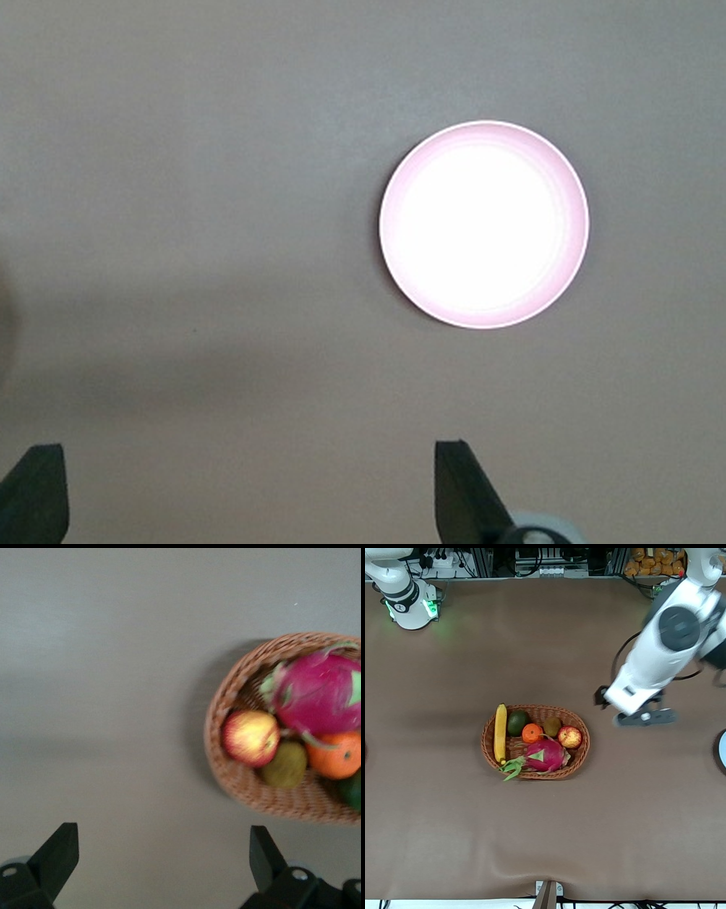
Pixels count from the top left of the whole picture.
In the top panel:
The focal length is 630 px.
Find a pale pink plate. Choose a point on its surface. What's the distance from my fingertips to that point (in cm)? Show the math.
Where the fingertips would meet: at (250, 454), depth: about 16.4 cm
Pale pink plate: at (486, 224), depth: about 61.0 cm
Forward = object depth - fingertip depth = 61.0 - 16.4 = 44.6 cm
Right of the fingertips: about 20.0 cm
Down from the fingertips: about -6.1 cm
Total distance = sqrt(forward^2 + right^2 + down^2) = sqrt(44.6^2 + 20.0^2 + (-6.1)^2) = 49.3 cm
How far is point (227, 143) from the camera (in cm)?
61.9
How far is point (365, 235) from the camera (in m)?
0.619
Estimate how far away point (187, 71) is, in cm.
61.6
